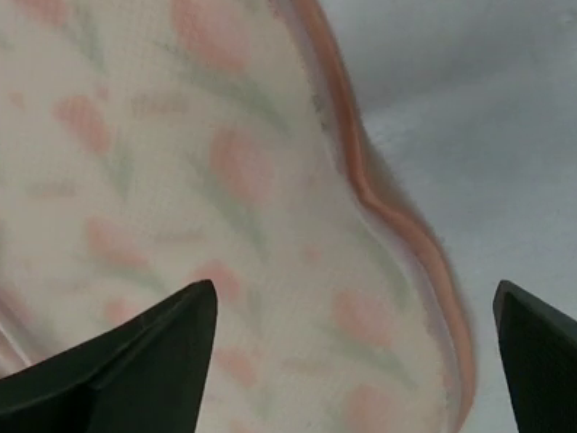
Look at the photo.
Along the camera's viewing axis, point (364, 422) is 26.3 cm out.
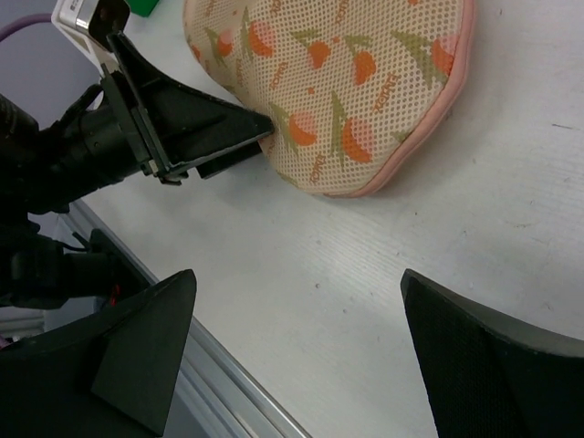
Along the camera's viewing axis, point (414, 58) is 20.0 cm out.
